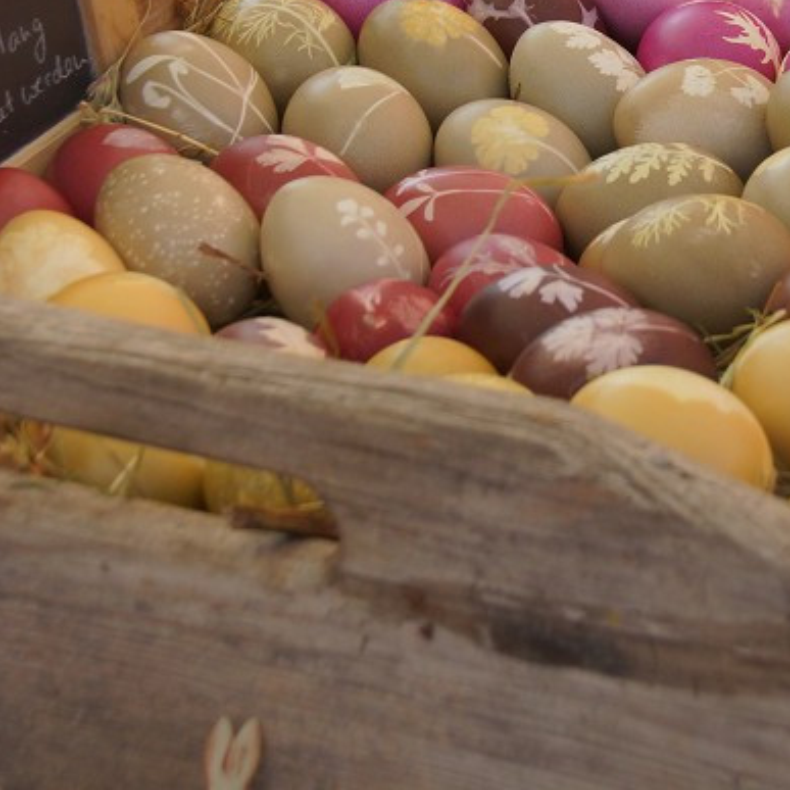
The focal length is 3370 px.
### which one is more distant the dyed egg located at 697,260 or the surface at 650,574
The dyed egg located at 697,260

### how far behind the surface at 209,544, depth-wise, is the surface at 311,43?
Approx. 234 millimetres

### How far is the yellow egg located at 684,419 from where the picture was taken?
Approx. 837 millimetres

